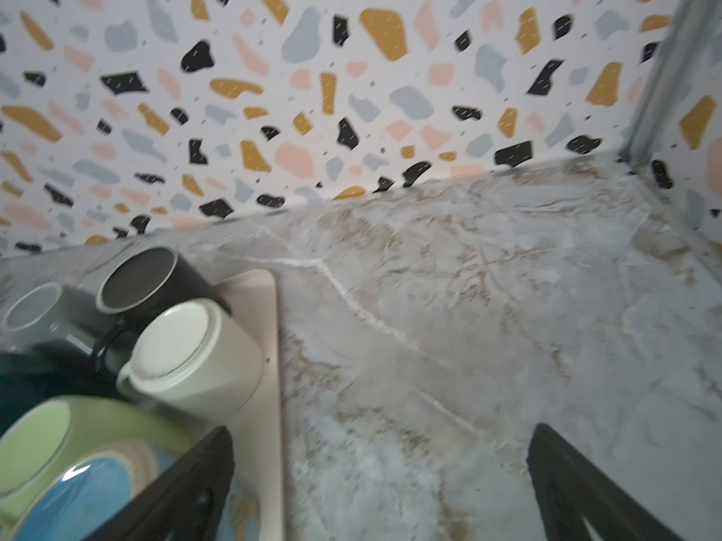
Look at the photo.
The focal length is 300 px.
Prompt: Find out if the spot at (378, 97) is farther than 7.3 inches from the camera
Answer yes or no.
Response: Yes.

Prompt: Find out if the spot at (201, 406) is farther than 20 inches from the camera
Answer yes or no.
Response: No.

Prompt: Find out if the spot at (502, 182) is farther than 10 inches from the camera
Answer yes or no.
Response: Yes.

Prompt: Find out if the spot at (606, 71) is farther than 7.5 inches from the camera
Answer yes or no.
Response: Yes.

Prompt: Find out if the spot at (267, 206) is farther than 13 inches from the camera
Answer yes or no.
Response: Yes.

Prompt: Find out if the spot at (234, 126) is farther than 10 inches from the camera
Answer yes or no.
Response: Yes.

